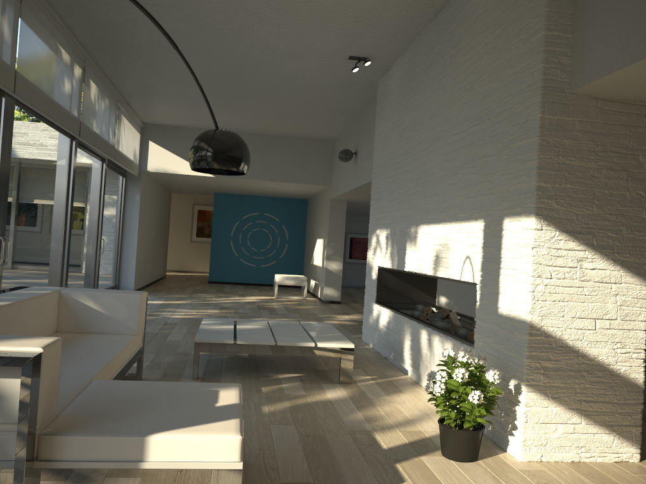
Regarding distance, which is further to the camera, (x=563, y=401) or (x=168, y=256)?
(x=168, y=256)

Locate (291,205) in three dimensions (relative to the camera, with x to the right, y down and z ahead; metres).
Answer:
(-0.77, -0.89, 13.98)

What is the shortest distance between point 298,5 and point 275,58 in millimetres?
1424

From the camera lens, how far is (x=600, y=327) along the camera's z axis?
3042mm

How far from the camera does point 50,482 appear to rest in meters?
1.90

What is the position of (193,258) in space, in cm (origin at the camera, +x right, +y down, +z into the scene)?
(-395, 50, 1738)

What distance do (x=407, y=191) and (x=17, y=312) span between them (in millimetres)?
3356

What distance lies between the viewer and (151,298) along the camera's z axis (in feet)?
31.3

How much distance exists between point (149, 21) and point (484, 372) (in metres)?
4.34

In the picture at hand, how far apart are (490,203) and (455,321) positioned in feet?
5.11

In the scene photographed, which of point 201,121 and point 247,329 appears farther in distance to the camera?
point 201,121

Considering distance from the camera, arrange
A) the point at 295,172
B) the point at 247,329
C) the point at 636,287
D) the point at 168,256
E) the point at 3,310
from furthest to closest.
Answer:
the point at 168,256
the point at 295,172
the point at 247,329
the point at 636,287
the point at 3,310

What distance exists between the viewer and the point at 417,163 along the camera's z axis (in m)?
5.00

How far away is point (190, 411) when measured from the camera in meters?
2.25

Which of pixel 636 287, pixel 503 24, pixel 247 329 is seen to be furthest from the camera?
pixel 247 329

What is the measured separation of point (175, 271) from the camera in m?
17.3

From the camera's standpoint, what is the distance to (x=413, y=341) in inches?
189

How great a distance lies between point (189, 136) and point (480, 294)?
7.82 m

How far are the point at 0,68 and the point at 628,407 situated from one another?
468 cm

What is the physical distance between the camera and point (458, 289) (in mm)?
9212

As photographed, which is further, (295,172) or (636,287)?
(295,172)

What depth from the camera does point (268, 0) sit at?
15.3 ft

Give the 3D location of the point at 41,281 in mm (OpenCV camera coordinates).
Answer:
(-2767, 387, 5577)
